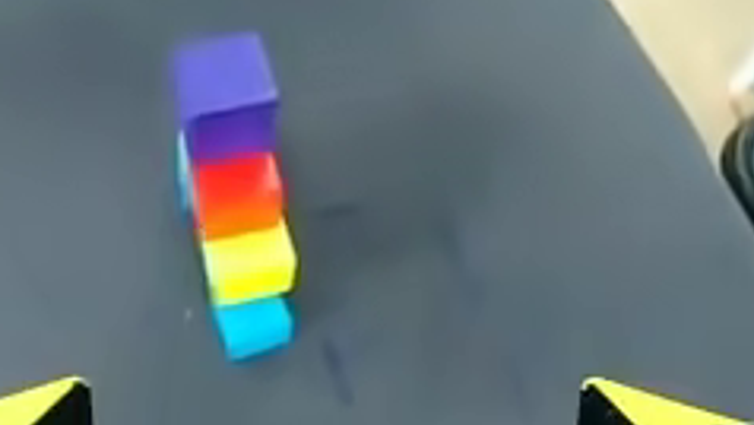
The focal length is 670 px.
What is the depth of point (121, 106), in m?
0.377
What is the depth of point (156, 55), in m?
0.400
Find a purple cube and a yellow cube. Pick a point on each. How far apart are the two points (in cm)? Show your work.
Purple cube: at (223, 74), depth: about 23.3 cm
Yellow cube: at (251, 264), depth: about 24.3 cm
Offset in the image plane: about 6.9 cm
Depth offset = 24.3 - 23.3 = 1.0 cm
Distance = sqrt(offset in the image plane^2 + depth offset^2) = sqrt(6.9^2 + 1.0^2) = 7.0 cm
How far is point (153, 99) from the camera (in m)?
0.383
